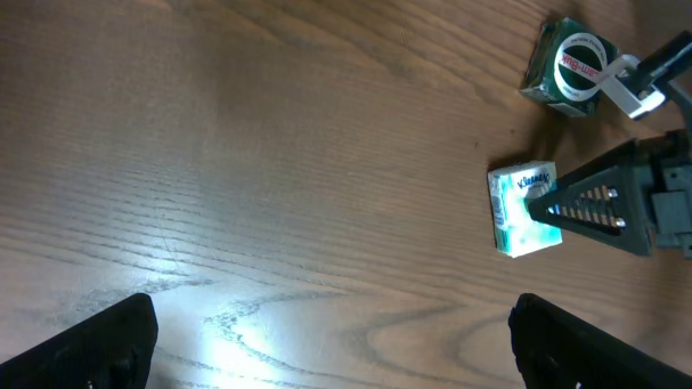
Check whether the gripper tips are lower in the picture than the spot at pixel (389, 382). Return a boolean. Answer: False
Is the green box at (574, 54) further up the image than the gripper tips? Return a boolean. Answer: True
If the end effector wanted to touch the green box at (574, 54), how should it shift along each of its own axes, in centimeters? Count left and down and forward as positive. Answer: [-20.4, -3.5, 25.3]
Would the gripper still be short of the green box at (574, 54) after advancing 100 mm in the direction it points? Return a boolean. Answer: True
